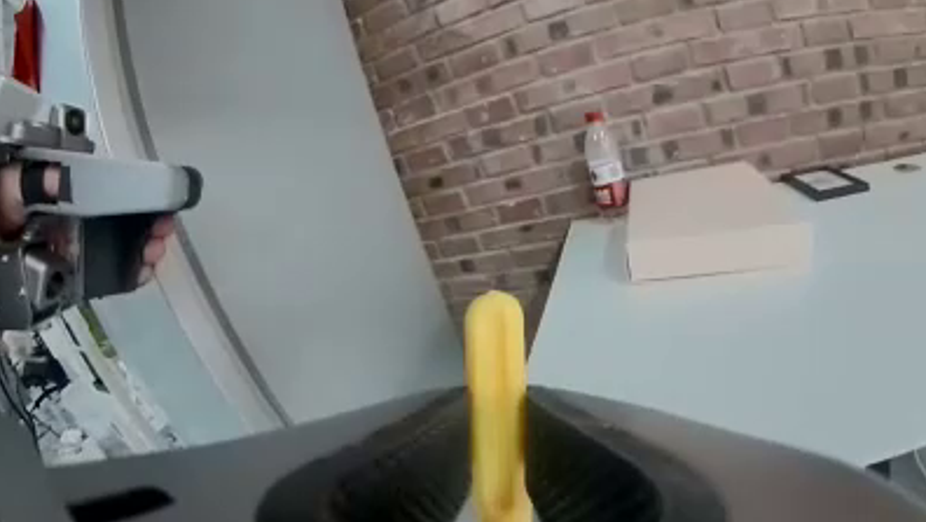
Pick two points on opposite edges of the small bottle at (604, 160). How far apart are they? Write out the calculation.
Physical size ≈ 19.0 cm
Edges: (596, 114), (614, 208)
Size in the image = sqrt((614 - 596)^2 + (208 - 114)^2) = 96 px
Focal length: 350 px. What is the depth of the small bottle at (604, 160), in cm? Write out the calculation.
Depth = focal length * physical size / size in the image = 350 * 19.0 / 96 = 69.3 cm
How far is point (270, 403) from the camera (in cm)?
39.0
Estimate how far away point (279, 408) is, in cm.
40.3
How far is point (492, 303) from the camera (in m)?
0.111
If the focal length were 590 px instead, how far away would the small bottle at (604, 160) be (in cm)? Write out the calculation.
Depth = focal length * physical size / size in the image = 590 * 19.0 / 96 = 116.8 cm
